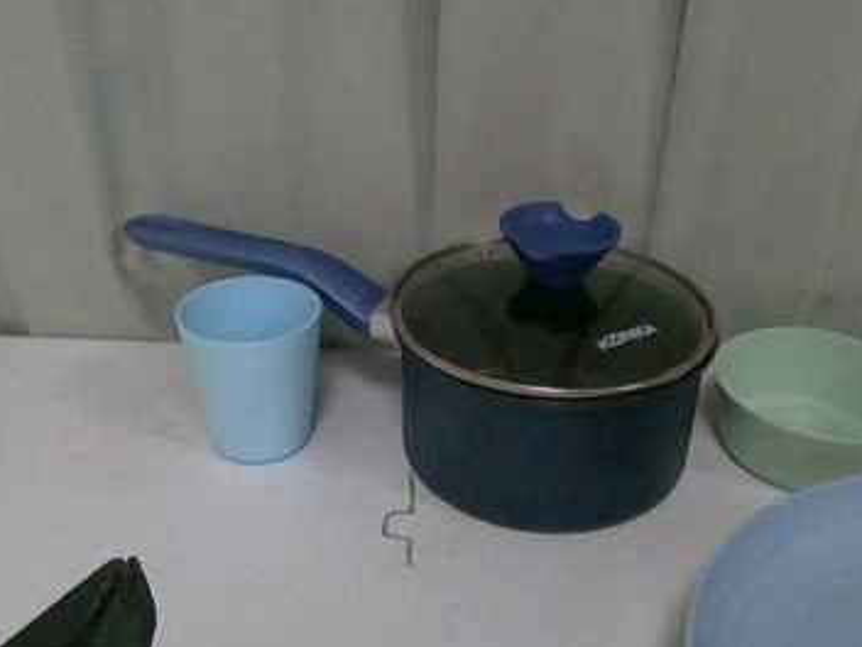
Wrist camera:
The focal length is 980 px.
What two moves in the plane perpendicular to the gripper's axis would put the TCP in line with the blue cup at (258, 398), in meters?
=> 0.103 to the left, 0.202 down
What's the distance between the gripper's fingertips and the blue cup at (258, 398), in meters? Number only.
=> 0.421
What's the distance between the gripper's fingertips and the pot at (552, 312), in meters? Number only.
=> 0.406
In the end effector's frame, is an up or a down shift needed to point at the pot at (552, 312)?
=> down
